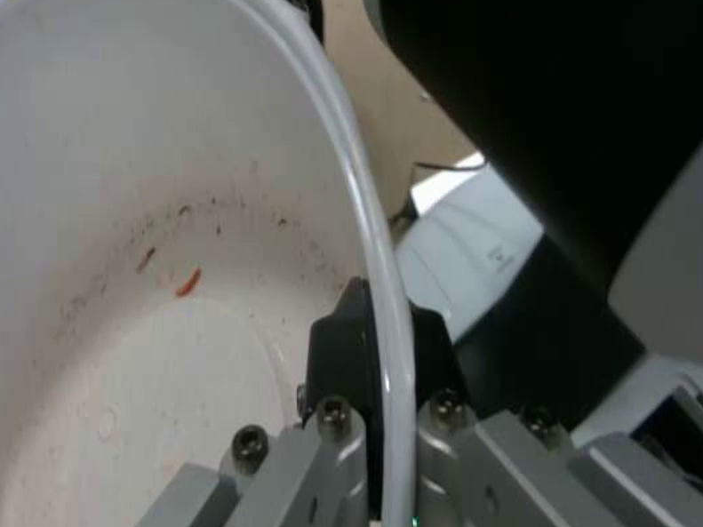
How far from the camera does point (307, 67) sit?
12.7 centimetres

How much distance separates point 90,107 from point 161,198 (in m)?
0.043

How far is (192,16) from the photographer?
15.8 centimetres

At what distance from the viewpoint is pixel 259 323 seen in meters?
0.204

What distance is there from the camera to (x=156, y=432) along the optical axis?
7.96 inches

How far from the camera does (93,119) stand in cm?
19.7

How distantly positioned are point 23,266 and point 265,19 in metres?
0.165

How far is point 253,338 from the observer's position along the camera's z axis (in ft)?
0.669

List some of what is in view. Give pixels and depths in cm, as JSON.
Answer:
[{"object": "white container", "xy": [131, 259], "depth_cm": 21.9}]

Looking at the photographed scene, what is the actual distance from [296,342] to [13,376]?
14.6 cm

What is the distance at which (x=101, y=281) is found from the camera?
21.9 centimetres

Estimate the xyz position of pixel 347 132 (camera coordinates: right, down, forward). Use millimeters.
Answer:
(-1, -26, 118)

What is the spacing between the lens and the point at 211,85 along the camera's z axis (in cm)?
17.8

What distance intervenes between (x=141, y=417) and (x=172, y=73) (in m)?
0.122

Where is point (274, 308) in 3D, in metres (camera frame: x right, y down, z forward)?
(-0.036, 0.016, 0.203)
